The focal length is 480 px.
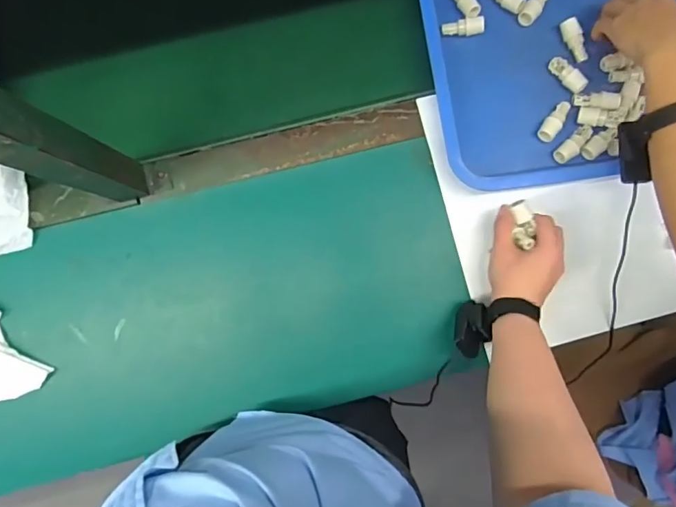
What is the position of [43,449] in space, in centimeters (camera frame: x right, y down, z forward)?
(-35.7, 23.8, 60.3)

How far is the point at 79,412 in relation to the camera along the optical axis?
0.60 m

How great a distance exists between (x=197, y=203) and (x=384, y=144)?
0.25 metres

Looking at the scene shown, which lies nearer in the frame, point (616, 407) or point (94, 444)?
point (94, 444)

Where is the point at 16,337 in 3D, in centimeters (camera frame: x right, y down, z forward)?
(-39.7, 10.4, 61.5)

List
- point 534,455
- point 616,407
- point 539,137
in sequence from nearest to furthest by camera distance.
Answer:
point 534,455 → point 539,137 → point 616,407

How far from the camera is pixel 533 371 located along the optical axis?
0.45 metres

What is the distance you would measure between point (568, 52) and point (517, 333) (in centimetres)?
38.1

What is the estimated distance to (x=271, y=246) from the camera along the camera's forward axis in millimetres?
632

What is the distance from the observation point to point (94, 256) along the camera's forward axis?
0.61m

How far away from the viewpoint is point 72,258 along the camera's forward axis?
0.61 m

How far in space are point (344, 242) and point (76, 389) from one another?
378 mm

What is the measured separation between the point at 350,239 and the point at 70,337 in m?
0.37

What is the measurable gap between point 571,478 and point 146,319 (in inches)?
19.48

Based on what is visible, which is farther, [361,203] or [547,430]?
[361,203]

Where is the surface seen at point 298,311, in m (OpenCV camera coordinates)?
(-0.053, 0.078, 0.645)

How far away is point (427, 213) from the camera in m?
0.62

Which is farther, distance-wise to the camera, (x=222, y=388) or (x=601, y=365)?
(x=601, y=365)

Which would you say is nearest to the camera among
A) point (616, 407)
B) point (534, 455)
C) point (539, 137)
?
point (534, 455)

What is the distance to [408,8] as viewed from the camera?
67.1cm

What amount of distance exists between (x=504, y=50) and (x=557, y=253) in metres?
0.28

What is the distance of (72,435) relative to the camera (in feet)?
1.97

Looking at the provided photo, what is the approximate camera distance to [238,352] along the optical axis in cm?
62.8
